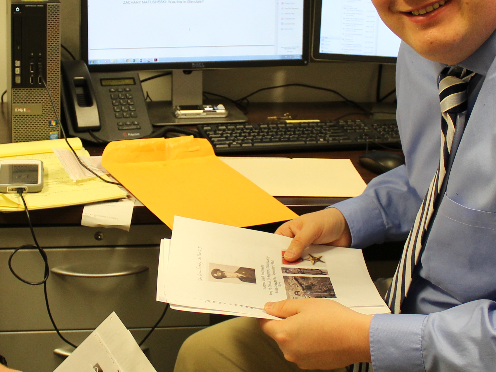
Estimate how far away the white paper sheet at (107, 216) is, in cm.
124.6
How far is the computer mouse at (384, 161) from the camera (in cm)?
146.5
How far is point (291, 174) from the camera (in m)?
1.42
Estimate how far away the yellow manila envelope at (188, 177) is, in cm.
136.5
